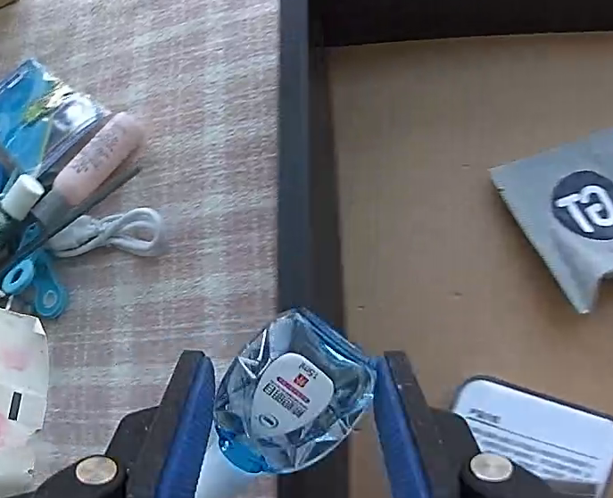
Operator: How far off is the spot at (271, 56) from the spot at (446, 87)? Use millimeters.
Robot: About 95 mm, straight-line.
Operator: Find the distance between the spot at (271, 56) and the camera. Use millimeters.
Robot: Approximately 282 mm.
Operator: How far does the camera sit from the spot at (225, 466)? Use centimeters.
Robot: Roughly 12.2 cm from the viewpoint.
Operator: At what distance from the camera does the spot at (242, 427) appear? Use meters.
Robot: Close to 0.118 m.
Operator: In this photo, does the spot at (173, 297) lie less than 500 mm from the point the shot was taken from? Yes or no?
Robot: Yes
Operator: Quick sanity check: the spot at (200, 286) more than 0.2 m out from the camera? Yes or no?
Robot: Yes
